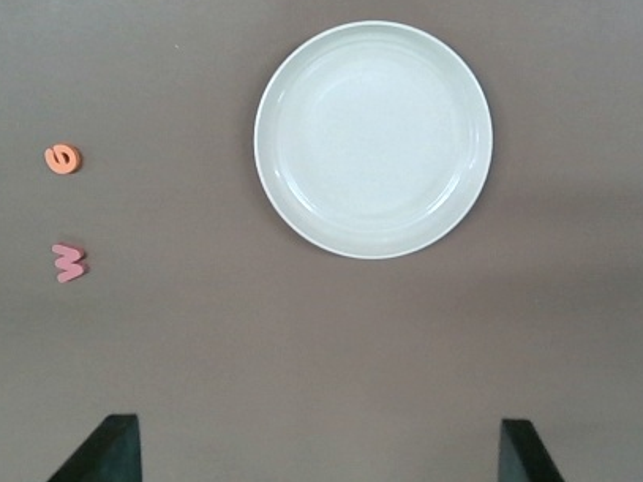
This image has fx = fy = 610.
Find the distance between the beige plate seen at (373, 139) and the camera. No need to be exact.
52 centimetres

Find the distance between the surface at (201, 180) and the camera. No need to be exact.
54 centimetres

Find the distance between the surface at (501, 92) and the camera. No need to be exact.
51 centimetres

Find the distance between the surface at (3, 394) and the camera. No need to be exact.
61 centimetres

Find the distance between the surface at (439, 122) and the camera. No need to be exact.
51 centimetres

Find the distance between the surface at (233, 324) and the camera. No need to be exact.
58 centimetres

